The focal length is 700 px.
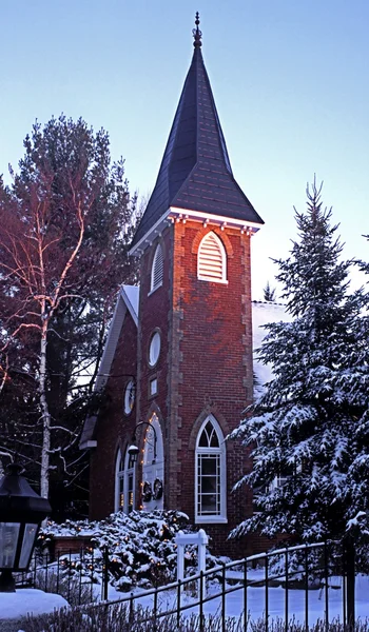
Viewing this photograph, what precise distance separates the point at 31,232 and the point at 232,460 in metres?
9.56

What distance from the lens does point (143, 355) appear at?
19578 mm

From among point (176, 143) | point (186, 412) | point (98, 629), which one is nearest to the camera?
point (98, 629)

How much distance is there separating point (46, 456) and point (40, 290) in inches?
202

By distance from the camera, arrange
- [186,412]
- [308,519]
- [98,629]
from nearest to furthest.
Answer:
[98,629] < [308,519] < [186,412]

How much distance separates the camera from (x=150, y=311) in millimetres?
19547

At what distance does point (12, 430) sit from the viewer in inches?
925

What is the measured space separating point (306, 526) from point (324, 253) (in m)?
5.26

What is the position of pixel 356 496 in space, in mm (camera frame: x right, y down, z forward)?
(2907, 3049, 11875)

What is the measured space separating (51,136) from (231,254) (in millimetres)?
15110

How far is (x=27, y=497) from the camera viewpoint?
5.54 metres

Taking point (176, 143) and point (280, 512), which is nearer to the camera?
point (280, 512)

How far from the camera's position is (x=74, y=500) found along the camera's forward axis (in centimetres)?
2714

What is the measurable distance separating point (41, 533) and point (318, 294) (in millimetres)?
7735

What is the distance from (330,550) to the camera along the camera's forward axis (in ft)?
33.2

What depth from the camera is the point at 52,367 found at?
2648 centimetres

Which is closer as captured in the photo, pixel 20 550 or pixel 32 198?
pixel 20 550

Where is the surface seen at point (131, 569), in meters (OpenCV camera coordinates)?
(-1.00, 4.74, 13.16)

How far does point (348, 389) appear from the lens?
42.9ft

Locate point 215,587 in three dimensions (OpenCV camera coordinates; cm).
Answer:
(60, 523, 1357)

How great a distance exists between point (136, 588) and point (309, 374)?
510 centimetres

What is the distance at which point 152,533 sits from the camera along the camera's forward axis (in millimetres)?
14383

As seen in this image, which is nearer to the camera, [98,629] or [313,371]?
[98,629]
